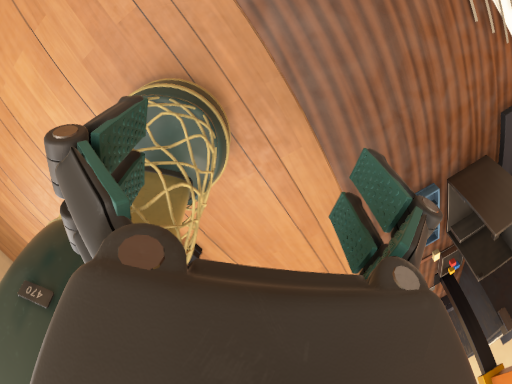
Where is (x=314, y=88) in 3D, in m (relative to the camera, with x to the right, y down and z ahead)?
(0.080, -0.141, 0.313)

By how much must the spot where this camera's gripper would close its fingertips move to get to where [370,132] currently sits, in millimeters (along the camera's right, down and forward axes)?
(182, -79, 225)

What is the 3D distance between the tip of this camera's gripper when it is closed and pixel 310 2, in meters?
0.260

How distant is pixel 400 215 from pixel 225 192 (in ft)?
4.217

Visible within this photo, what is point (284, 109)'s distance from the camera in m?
1.095

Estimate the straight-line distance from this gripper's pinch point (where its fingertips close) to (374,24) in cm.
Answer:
29.6

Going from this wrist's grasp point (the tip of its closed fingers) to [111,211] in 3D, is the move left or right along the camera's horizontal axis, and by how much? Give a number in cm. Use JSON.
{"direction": "left", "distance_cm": 2.9}

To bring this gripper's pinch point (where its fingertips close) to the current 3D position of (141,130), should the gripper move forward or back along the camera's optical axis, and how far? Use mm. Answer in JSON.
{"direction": "back", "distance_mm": 21}

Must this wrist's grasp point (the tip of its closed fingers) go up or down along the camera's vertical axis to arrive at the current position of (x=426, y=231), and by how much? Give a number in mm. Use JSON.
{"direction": "down", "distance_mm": 30}

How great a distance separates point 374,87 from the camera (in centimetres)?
31.0

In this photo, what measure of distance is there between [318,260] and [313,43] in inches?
66.47

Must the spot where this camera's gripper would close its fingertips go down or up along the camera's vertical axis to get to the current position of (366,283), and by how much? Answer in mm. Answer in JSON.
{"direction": "down", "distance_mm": 35}

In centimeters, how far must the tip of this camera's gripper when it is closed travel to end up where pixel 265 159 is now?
113.0

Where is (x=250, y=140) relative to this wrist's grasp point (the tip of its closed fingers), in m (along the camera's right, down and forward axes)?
(-0.024, -0.234, 1.054)

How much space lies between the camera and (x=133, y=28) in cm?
82.1

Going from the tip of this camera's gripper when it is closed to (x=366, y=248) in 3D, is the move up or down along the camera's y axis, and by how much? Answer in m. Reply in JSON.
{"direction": "down", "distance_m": 0.042}

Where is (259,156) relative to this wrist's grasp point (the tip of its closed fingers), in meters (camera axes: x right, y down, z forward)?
(0.020, -0.163, 1.108)

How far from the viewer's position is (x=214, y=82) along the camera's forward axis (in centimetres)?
100.6

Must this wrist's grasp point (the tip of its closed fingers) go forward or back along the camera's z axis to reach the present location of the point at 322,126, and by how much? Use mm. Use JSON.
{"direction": "forward", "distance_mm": 218}

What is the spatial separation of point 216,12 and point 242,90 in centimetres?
37.0
